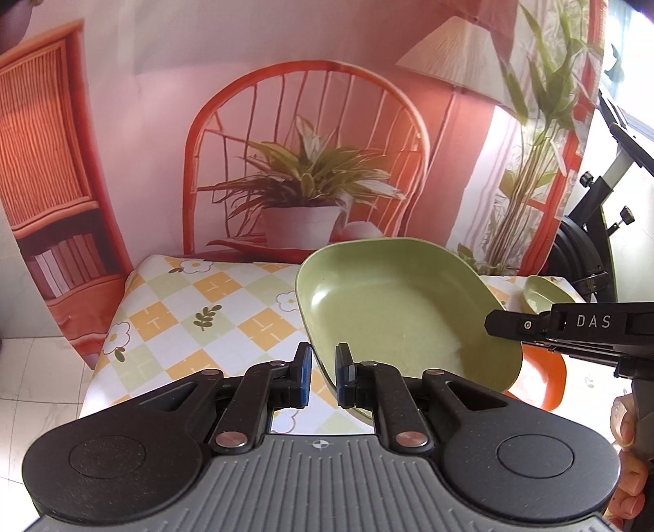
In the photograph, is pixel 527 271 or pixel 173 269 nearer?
pixel 173 269

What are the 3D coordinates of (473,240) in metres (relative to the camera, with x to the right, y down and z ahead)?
(0.361, -0.084, 0.659)

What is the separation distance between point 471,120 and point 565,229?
1.798 ft

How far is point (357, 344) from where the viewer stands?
0.573ft

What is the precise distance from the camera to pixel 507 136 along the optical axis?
49.1 cm

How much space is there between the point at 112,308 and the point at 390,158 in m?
0.59

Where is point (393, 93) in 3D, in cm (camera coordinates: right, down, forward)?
(11.1, -27.4, 39.5)

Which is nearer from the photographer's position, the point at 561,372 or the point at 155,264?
the point at 561,372

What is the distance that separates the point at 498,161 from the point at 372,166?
0.30m

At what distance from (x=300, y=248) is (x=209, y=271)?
17.7 cm

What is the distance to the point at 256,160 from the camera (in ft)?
1.40

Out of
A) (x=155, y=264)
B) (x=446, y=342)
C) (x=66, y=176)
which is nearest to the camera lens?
(x=446, y=342)

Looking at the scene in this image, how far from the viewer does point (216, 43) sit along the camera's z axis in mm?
286

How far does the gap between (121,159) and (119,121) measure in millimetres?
61

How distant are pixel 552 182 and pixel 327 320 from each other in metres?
0.73

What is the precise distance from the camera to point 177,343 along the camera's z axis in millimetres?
348

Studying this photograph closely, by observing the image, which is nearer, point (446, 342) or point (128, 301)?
point (446, 342)

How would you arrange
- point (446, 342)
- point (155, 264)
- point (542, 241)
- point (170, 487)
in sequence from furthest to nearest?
1. point (542, 241)
2. point (155, 264)
3. point (446, 342)
4. point (170, 487)

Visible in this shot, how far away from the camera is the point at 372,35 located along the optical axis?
0.32m

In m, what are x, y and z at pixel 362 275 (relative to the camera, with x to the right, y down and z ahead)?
(0.028, 0.000, 0.204)

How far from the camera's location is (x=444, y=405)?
0.236 ft

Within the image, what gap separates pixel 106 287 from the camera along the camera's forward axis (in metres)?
0.48

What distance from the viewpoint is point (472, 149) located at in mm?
502
